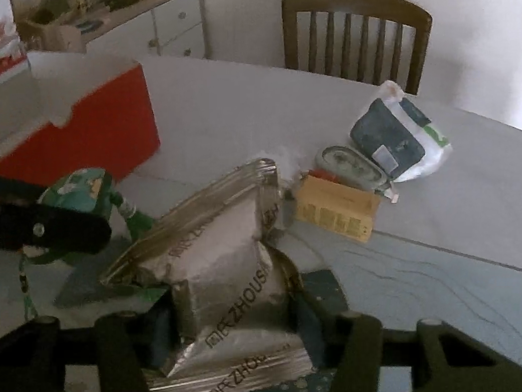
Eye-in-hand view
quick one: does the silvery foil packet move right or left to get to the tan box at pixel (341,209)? Right.
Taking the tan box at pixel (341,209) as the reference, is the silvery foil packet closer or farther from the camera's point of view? Closer.
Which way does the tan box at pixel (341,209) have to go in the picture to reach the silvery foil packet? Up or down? Down.
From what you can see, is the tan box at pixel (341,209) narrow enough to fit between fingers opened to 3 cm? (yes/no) No.
